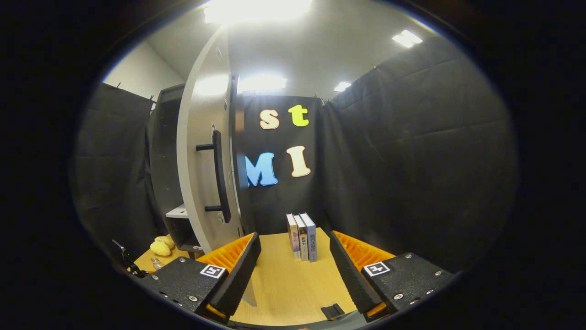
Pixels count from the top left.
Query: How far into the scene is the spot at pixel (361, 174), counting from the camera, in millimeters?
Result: It's 935 millimeters away.
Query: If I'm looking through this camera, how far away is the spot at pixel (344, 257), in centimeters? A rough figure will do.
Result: Its depth is about 9 centimeters.
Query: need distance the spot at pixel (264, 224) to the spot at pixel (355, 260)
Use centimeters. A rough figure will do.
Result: My estimate is 122 centimeters.
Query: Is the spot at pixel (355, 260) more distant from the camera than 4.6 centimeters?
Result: yes
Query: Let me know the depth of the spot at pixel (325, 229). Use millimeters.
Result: 1242 millimeters, roughly.
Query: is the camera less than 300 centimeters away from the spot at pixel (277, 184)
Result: yes
